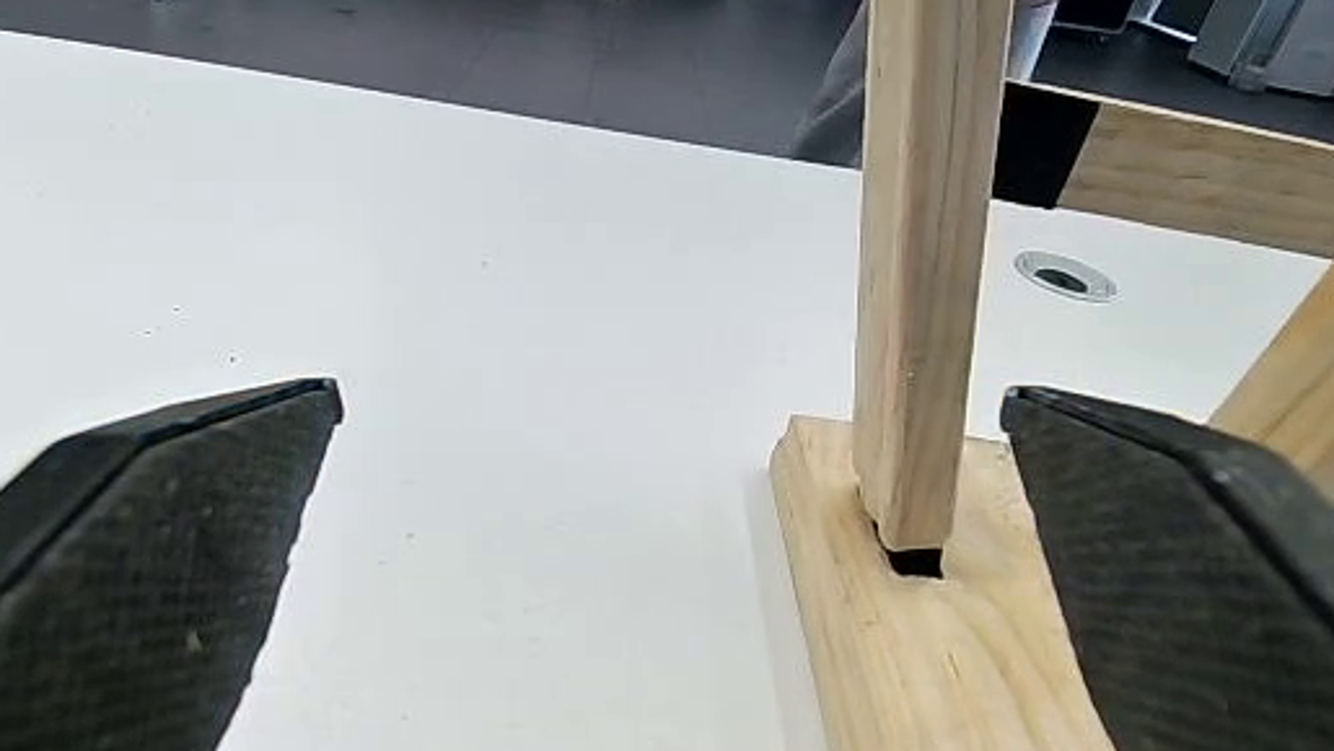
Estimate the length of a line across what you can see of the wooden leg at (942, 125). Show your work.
True span ≈ 2.9 cm
Edges: (868, 120), (994, 129)
Apparent span = √((994 - 868)² + (129 - 120)²) = 126 px
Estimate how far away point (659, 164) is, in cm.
50.5
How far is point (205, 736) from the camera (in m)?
0.073
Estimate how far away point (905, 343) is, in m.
0.186
